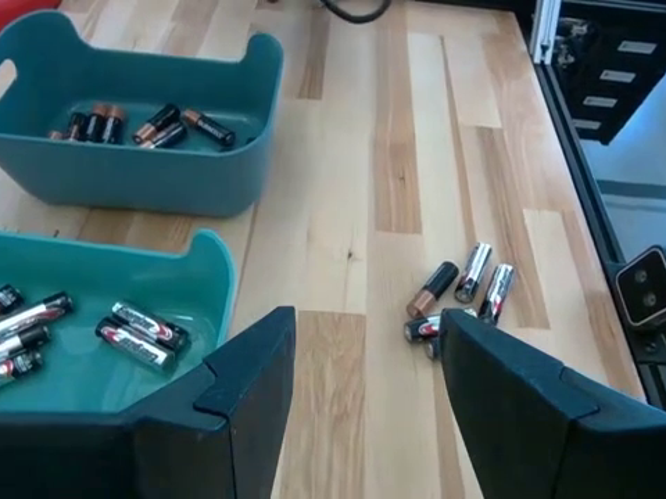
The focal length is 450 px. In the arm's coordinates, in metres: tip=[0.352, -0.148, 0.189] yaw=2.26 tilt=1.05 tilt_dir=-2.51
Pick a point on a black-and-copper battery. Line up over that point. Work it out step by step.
Black-and-copper battery: pixel (3, 300)
Going straight down, the gripper lands at: (318, 497)
Gap right in the image ≈ -0.204 m
Gap up in the image ≈ 0.105 m
Image right, in the arm's axes = (cos(yaw), sin(yaw)) = (cos(2.26), sin(2.26)) = (-0.636, 0.772)
Image up, in the arm's axes = (-sin(yaw), cos(yaw)) = (-0.772, -0.636)
Move = gap right · image right + gap up · image up = -0.204 · (-0.636, 0.772) + 0.105 · (-0.772, -0.636) = (0.049, -0.224) m
New position = tip + move = (0.352, -0.148) + (0.049, -0.224) = (0.401, -0.372) m
Length of the move = √(0.049² + (-0.224)²) = 0.229 m
Lined up already (within 0.02 m)? 0.229 ≥ 0.02, so no
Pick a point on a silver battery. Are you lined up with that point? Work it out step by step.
Silver battery: pixel (479, 258)
Going straight down, the gripper lands at: (318, 497)
Gap right in the image ≈ 0.113 m
Gap up in the image ≈ 0.154 m
Image right, in the arm's axes = (cos(yaw), sin(yaw)) = (cos(2.26), sin(2.26)) = (-0.636, 0.772)
Image up, in the arm's axes = (-sin(yaw), cos(yaw)) = (-0.772, -0.636)
Move = gap right · image right + gap up · image up = 0.113 · (-0.636, 0.772) + 0.154 · (-0.772, -0.636) = (-0.191, -0.011) m
New position = tip + move = (0.352, -0.148) + (-0.191, -0.011) = (0.161, -0.159) m
Length of the move = √((-0.191)² + (-0.011)²) = 0.191 m
Lined up (within 0.02 m)? 0.191 ≥ 0.02, so no
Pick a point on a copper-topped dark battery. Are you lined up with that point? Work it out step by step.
Copper-topped dark battery: pixel (441, 279)
Going straight down, the gripper lands at: (318, 497)
Gap right in the image ≈ 0.083 m
Gap up in the image ≈ 0.135 m
Image right, in the arm's axes = (cos(yaw), sin(yaw)) = (cos(2.26), sin(2.26)) = (-0.636, 0.772)
Image up, in the arm's axes = (-sin(yaw), cos(yaw)) = (-0.772, -0.636)
Move = gap right · image right + gap up · image up = 0.083 · (-0.636, 0.772) + 0.135 · (-0.772, -0.636) = (-0.157, -0.022) m
New position = tip + move = (0.352, -0.148) + (-0.157, -0.022) = (0.195, -0.170) m
Length of the move = √((-0.157)² + (-0.022)²) = 0.159 m
Lined up (within 0.02 m)? 0.159 ≥ 0.02, so no
